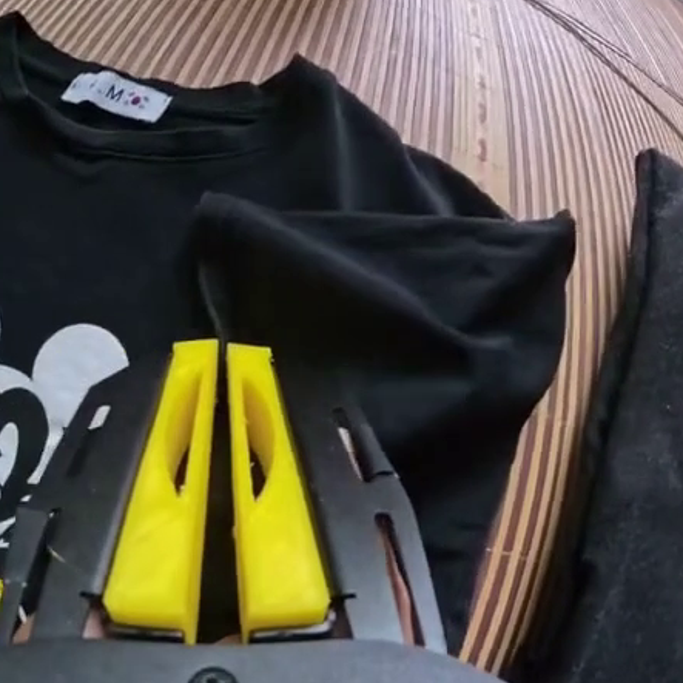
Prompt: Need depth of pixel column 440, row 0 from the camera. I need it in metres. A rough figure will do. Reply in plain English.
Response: From where the picture was taken, pixel column 440, row 0 is about 0.36 m away.

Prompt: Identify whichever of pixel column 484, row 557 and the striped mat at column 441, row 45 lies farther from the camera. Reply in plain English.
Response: Of the two, pixel column 484, row 557 and the striped mat at column 441, row 45, the farther is the striped mat at column 441, row 45.

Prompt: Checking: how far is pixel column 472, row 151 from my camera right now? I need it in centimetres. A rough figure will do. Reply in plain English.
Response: The estimated depth of pixel column 472, row 151 from the camera is 29 cm.

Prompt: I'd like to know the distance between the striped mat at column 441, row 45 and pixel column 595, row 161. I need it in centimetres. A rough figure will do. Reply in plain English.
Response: The direct distance between the striped mat at column 441, row 45 and pixel column 595, row 161 works out to 16 cm.

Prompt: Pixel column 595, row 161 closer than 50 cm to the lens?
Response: yes

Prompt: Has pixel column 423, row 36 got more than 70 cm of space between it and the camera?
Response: no

